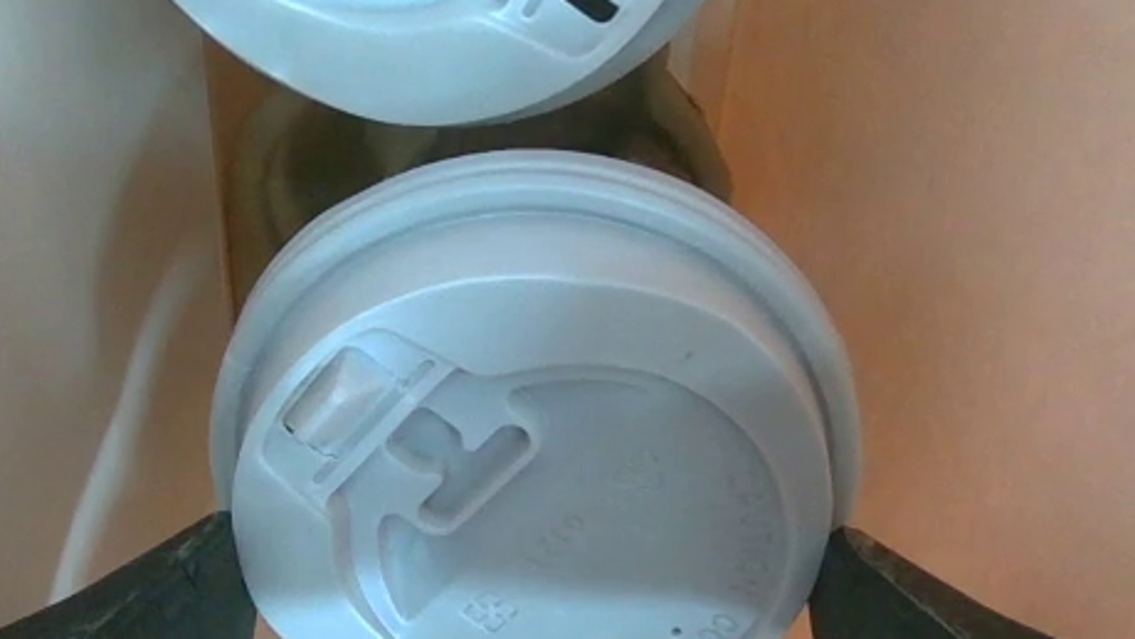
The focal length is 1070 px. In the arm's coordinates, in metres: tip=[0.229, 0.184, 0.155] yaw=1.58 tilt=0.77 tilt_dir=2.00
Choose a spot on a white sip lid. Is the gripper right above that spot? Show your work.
White sip lid: at (531, 423)
Spot straight below the gripper: (530, 539)
Error right in the picture ~ -0.005 m
Error up in the picture ~ 0.025 m
Picture right, in the arm's axes = (cos(yaw), sin(yaw)) = (cos(1.58), sin(1.58)) = (-0.009, 1.000)
Picture up, in the arm's axes = (-sin(yaw), cos(yaw)) = (-1.000, -0.009)
Move = error right * picture right + error up * picture up = -0.005 * (-0.009, 1.000) + 0.025 * (-1.000, -0.009) = (-0.025, -0.005) m
New position = tip + move = (0.229, 0.184) + (-0.025, -0.005) = (0.204, 0.179) m
Length of the move = sqrt((-0.025)**2 + (-0.005)**2) = 0.025 m
Lined up (within 0.02 m)? 0.025 >= 0.02, so no
